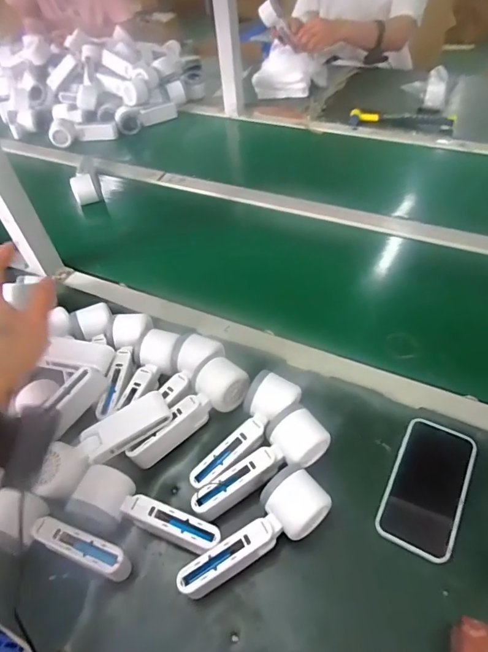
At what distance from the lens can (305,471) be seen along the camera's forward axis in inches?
18.25

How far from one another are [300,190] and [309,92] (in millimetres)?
260

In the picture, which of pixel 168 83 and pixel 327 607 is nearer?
pixel 327 607

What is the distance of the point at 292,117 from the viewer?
110.6 cm

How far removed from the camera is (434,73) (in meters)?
1.11

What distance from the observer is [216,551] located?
42.2 cm

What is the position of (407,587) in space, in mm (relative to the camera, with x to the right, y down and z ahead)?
(158, 253, 421)

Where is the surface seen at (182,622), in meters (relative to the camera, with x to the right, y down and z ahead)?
(-0.059, 0.282, 0.414)

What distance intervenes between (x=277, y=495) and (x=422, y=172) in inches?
33.81

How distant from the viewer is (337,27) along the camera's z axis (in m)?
1.25

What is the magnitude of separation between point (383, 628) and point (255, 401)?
25.3 centimetres

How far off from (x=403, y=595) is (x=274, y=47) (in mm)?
1282

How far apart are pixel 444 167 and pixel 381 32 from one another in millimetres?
599

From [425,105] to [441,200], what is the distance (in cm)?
24.3

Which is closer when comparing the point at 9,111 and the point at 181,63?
the point at 9,111

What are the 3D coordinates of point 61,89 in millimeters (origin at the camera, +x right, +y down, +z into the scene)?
(-478, -617, 1136)

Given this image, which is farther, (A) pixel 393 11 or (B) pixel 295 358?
(A) pixel 393 11

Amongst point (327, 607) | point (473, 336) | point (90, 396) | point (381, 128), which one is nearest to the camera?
point (327, 607)

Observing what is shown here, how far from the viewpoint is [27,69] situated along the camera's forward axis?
1.13 m

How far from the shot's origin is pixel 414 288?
81.8cm

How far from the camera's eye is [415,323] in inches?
32.85

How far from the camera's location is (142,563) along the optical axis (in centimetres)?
45.6

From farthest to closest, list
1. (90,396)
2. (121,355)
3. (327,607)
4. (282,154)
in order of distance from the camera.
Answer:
1. (282,154)
2. (121,355)
3. (90,396)
4. (327,607)
